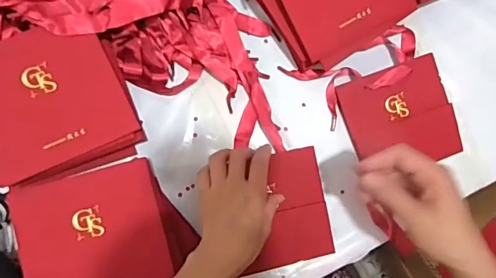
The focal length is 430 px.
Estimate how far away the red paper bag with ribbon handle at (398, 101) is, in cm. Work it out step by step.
Edge pixels: (401, 60), (440, 161)
Physical span ≈ 14.0 cm
Apparent span = √((440 − 401)² + (161 − 60)²) = 108 px
Distance from the camera = focal length × physical span / apparent span = 430 × 14.0 / 108 = 55.7 cm
